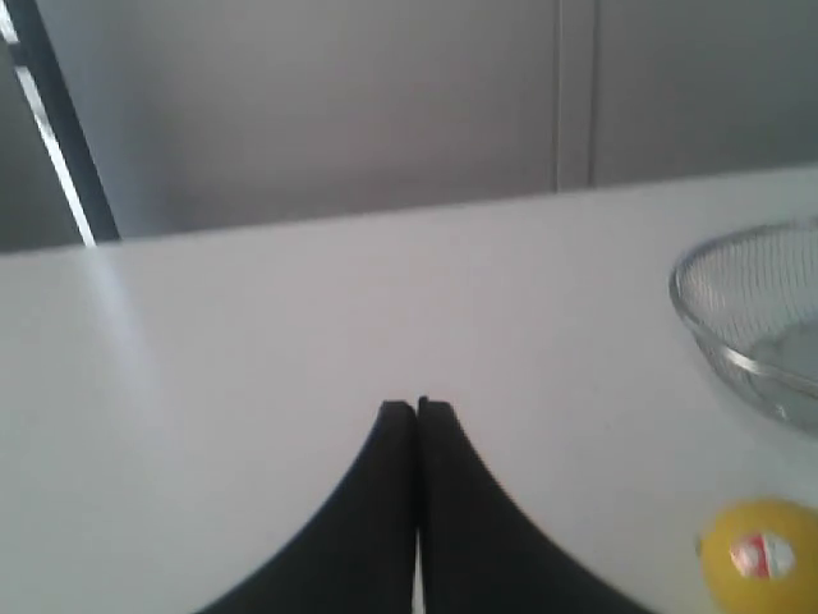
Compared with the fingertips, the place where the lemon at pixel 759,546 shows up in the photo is lower.
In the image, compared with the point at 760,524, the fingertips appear higher.
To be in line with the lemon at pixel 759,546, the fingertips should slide 13.9 centimeters to the right.
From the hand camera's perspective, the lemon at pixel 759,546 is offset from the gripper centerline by 11.7 centimeters down.
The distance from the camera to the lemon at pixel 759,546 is 25.3 centimeters.
